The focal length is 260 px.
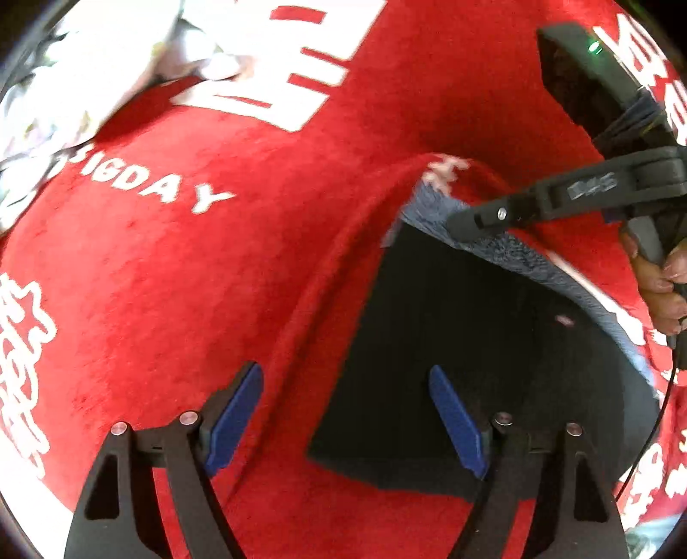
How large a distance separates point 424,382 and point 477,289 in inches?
3.47

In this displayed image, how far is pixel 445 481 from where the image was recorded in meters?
0.120

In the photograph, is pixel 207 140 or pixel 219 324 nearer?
pixel 219 324

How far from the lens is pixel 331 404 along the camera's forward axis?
0.129 meters

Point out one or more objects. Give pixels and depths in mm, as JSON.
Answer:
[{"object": "red cloth", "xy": [172, 280], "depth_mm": 134}]

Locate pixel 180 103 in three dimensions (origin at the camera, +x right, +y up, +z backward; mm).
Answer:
(-184, 217, -209)

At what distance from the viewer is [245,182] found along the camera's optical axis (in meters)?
0.187

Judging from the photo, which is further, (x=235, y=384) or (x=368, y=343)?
(x=368, y=343)

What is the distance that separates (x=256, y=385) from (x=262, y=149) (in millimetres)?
198

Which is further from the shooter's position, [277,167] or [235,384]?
[277,167]

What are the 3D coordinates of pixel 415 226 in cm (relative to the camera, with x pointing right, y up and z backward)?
(5.7, 5.0, -19.6)

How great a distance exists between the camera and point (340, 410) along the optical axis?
13.0 centimetres

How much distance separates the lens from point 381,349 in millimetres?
151

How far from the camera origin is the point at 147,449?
0.200ft

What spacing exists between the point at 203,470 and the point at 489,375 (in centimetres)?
18.0

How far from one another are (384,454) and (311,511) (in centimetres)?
5.0

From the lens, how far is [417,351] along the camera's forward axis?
0.515ft

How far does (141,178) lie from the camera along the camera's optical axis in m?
0.154
